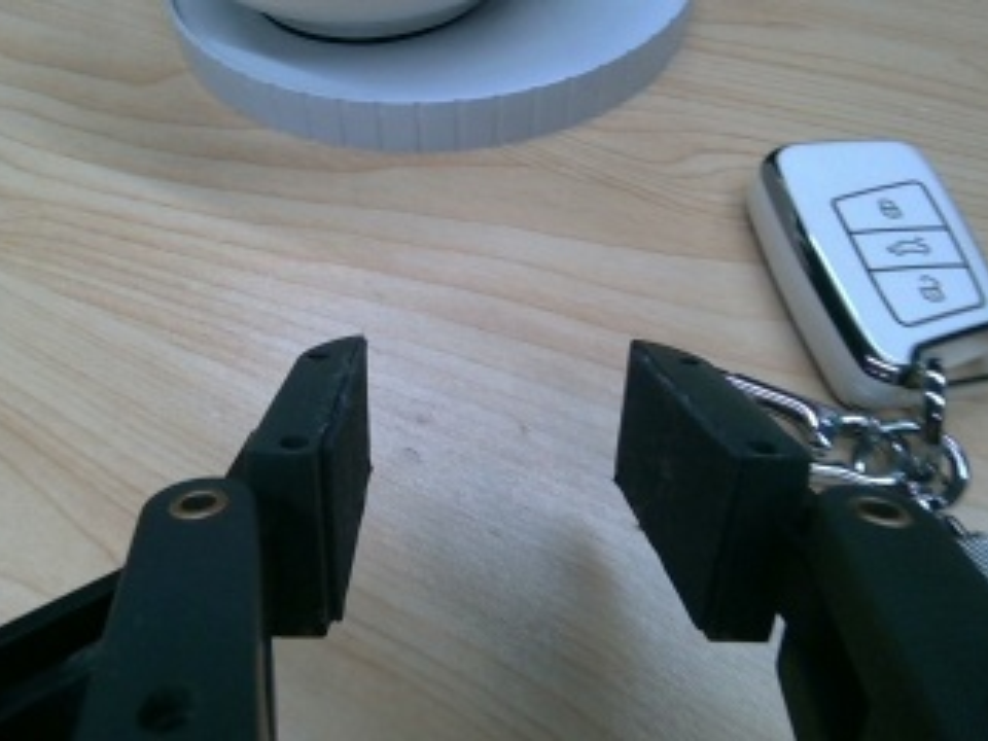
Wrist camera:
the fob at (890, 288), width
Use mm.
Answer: 40
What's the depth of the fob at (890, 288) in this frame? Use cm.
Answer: 12.9
